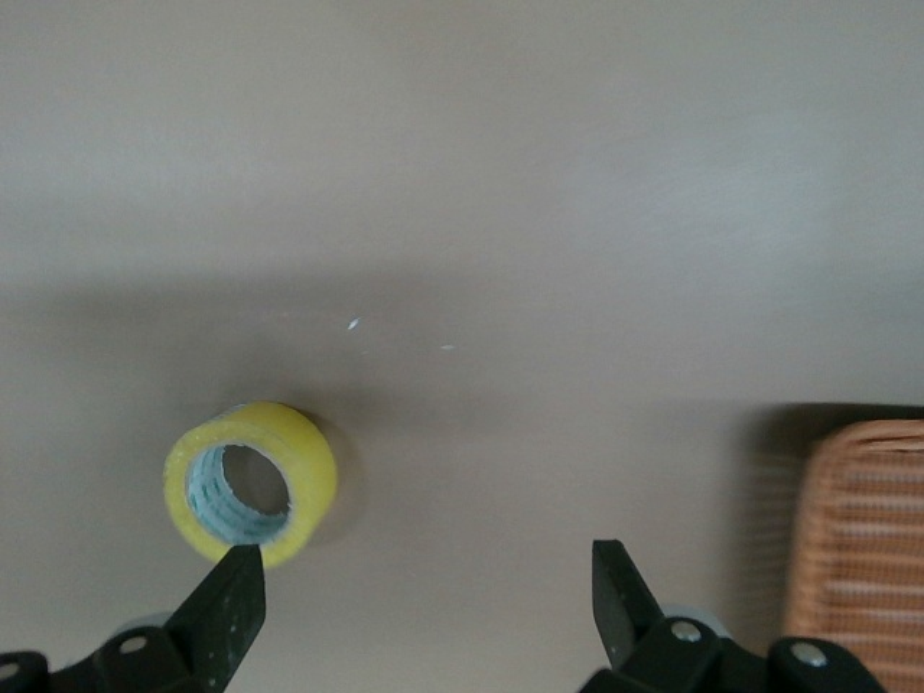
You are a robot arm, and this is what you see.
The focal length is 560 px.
**To grasp the tape @ (x=212, y=519), what opening width is needed? (Unit: centimeters) Number only.**
10.4

**What distance separates the tape @ (x=212, y=519) from the camera? (Unit: centimeters) Number only.**
36.6

